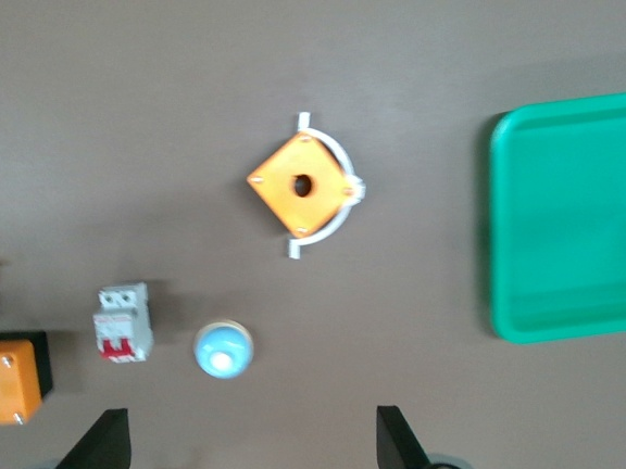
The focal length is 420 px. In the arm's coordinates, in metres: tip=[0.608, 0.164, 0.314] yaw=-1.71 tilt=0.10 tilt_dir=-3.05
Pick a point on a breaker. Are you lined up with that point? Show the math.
Breaker: at (122, 320)
Going straight down, the gripper lands at: (261, 256)
Offset right in the picture ≈ -0.139 m
Offset up in the picture ≈ -0.049 m
Picture right, in the arm's axes = (cos(yaw), sin(yaw)) = (cos(-1.71), sin(-1.71)) = (-0.139, -0.990)
Picture up, in the arm's axes = (-sin(yaw), cos(yaw)) = (0.990, -0.139)
Move = offset right · picture right + offset up · picture up = -0.139 · (-0.139, -0.990) + (-0.049) · (0.990, -0.139) = (-0.029, 0.144) m
Target = tip + move = (0.608, 0.164) + (-0.029, 0.144) = (0.579, 0.308) m
Length of the move = √((-0.029)² + 0.144²) = 0.147 m
Lined up (within 0.02 m)? 0.147 ≥ 0.02, so no
